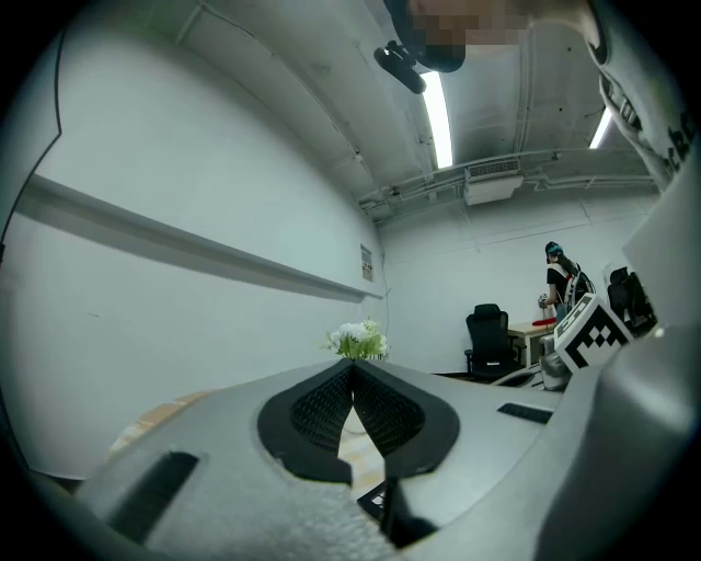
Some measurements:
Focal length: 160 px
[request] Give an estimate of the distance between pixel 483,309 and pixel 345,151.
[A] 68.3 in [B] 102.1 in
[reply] B
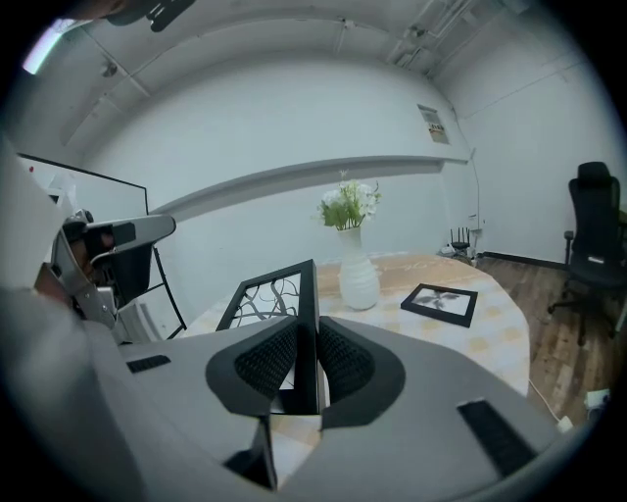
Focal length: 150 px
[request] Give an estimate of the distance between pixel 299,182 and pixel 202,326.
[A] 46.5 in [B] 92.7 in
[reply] A
